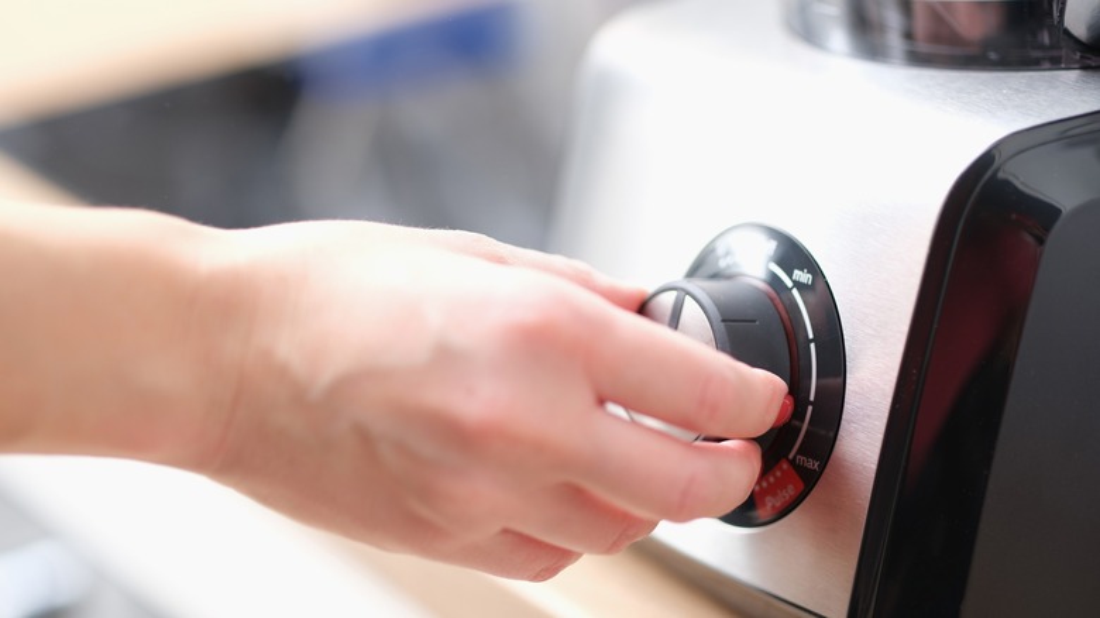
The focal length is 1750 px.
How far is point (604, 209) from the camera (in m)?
0.508
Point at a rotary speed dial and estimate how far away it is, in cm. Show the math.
Position in the image: (772, 337)
Endpoints: (735, 227), (805, 495)
Size in pixels = sqrt((805 - 735)**2 + (495 - 227)**2) = 277 px
Real size ~ 6.8 cm
Depth = focal length * real size / size in pixels = 1750 * 6.8 / 277 = 43.0 cm
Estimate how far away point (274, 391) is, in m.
0.385
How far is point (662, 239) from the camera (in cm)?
48.0
